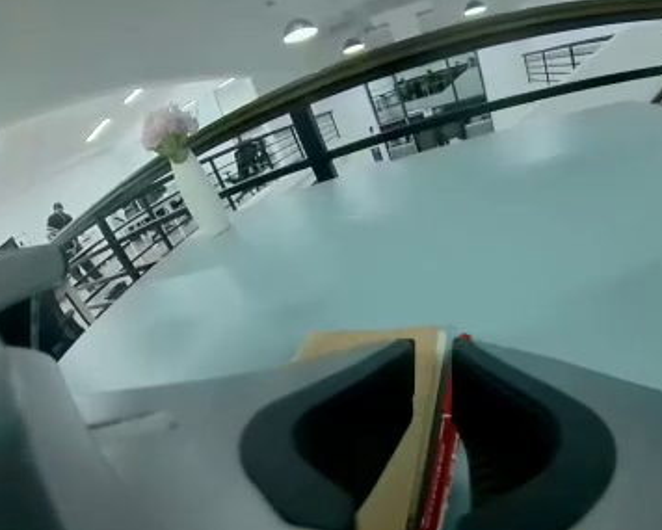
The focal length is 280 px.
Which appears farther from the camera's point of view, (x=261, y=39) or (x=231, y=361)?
(x=261, y=39)

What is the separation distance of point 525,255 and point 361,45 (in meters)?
7.080

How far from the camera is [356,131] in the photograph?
7.027 metres

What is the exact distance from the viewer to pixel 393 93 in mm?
6629

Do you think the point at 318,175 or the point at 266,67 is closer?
the point at 318,175

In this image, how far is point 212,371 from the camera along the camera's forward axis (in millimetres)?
272

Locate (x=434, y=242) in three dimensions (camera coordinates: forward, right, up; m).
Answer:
(0.275, 0.103, 0.021)

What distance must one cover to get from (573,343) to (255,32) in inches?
226.00

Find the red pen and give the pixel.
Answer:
(436, 488)

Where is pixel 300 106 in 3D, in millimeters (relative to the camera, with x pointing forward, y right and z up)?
(795, -117, 464)

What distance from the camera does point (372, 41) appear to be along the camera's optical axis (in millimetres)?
5242

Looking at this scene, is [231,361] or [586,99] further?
[586,99]

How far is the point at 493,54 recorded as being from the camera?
4.946 m

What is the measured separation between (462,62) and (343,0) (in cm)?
355.4

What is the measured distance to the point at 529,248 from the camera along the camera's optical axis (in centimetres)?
19.6

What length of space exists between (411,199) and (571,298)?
0.919 ft

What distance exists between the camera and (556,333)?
5.19 inches

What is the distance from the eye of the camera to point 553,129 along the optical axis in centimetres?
37.6
